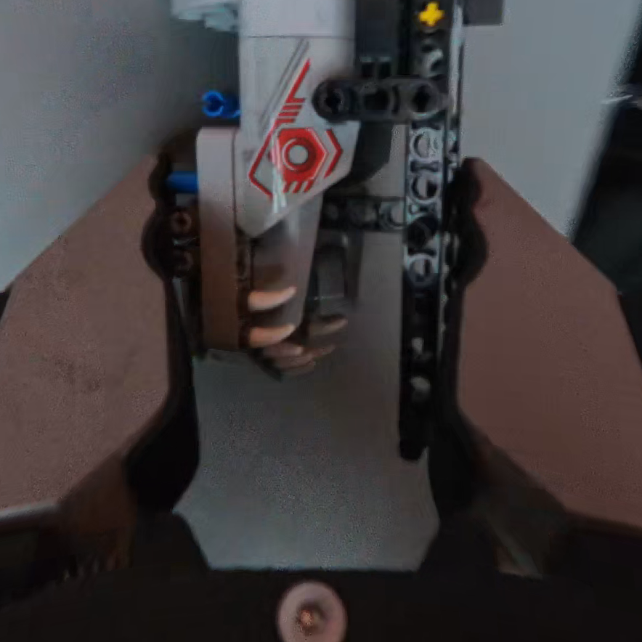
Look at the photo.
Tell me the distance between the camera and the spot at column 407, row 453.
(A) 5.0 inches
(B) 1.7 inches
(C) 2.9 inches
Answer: A
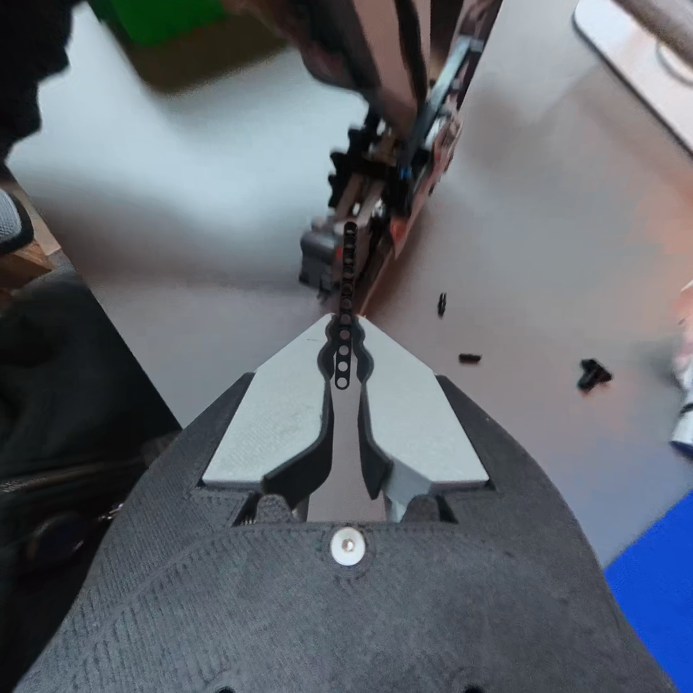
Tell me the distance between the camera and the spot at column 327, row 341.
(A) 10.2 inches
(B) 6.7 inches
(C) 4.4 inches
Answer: C
